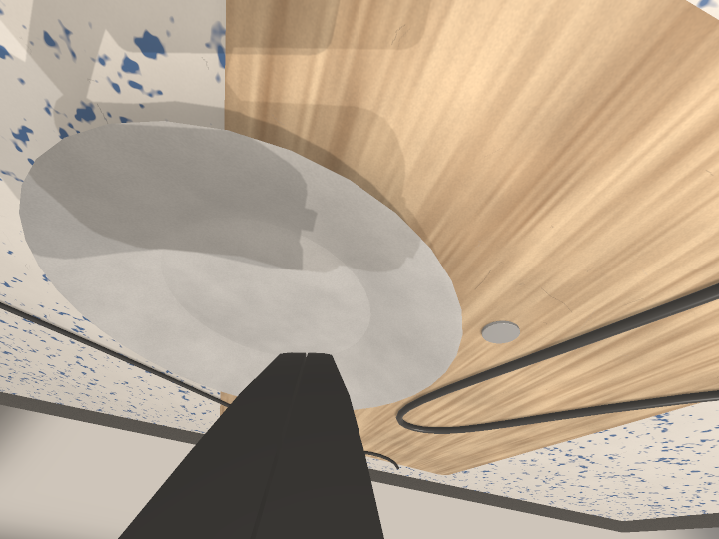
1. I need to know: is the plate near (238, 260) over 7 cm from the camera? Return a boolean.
True
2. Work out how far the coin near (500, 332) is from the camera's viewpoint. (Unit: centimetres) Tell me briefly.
15.4 cm.
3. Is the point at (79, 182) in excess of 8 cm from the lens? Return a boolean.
True
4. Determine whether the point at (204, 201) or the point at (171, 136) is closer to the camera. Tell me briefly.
The point at (171, 136) is in front.
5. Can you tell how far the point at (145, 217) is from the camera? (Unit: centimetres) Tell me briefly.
It's 12.1 cm away.
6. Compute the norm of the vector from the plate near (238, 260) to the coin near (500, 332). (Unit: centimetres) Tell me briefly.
Straight line: 13.9 cm.
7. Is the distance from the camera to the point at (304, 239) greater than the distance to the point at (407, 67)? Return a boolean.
True
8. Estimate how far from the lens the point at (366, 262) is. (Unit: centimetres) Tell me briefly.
That's 12.2 cm.
